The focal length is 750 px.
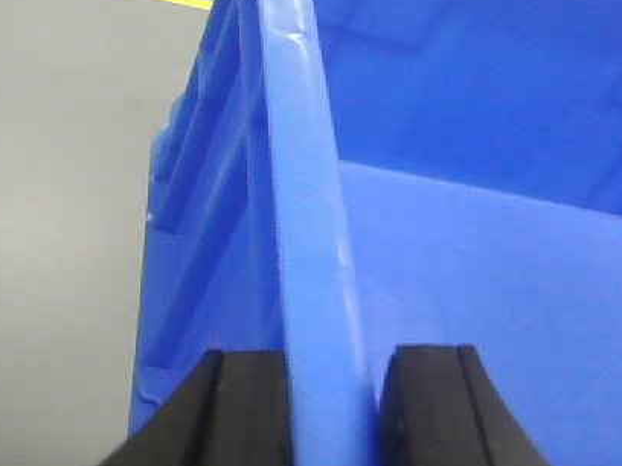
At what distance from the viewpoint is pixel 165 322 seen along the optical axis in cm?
30.0

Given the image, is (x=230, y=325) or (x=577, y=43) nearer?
(x=230, y=325)

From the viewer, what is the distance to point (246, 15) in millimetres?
215

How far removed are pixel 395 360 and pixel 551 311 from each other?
312 millimetres

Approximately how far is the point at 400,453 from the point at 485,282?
29.0cm

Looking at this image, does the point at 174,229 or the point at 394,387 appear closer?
the point at 394,387

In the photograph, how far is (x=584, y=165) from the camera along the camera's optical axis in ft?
1.293

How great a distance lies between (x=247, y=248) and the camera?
0.206 meters

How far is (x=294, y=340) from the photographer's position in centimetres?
11.3

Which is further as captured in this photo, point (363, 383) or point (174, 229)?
point (174, 229)

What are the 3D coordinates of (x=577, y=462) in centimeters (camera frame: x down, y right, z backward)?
(10.8, 12.6, -36.5)

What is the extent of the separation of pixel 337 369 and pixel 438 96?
26.7 centimetres

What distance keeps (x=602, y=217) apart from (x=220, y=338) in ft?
0.857

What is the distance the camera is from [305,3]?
18.9cm

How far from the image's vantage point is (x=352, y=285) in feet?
0.454

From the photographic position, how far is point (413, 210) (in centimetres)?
43.5

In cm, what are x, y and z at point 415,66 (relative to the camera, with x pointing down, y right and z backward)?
(-8.0, 5.0, -35.4)

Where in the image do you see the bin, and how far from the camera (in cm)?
(511, 148), 38.1 cm
